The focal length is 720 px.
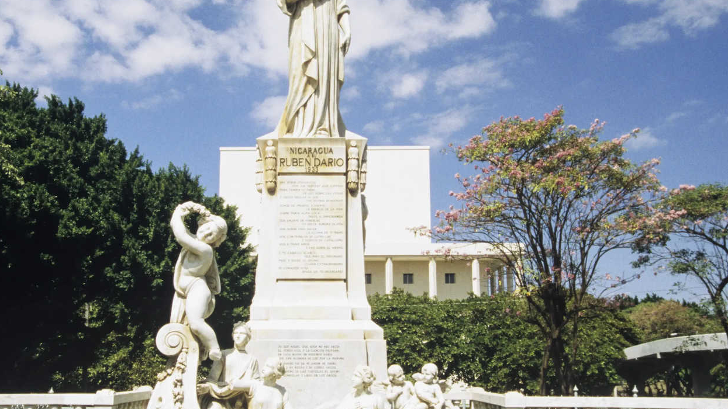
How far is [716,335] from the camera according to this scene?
24.4 metres

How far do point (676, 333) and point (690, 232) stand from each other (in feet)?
35.4

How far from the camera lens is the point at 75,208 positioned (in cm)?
2193

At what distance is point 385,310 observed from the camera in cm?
2546

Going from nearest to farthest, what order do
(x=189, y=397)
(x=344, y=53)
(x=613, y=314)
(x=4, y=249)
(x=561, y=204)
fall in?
(x=189, y=397)
(x=344, y=53)
(x=561, y=204)
(x=4, y=249)
(x=613, y=314)

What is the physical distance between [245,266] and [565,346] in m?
11.6

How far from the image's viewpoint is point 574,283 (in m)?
18.3

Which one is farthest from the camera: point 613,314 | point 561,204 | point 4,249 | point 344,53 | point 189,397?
point 613,314

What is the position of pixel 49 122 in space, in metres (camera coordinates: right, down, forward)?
(-10.76, -2.79, 23.94)

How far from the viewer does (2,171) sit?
19.4m

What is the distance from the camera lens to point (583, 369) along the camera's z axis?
25.1m

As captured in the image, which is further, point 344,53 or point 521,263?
point 521,263

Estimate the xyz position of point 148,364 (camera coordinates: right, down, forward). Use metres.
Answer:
(-6.51, 4.82, 21.38)

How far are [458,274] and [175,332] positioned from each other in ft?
135

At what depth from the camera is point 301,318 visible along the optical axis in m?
9.44

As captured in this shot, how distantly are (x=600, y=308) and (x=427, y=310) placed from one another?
18.9 feet

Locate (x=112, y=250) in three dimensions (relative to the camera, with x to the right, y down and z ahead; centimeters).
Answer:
(-809, 148, 2266)

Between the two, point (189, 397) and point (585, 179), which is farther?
point (585, 179)

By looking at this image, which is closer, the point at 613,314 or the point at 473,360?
the point at 473,360

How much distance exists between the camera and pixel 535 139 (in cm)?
1875

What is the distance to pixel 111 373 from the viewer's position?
22.0m

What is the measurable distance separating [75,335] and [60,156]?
6.03m

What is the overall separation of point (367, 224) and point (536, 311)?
25795mm
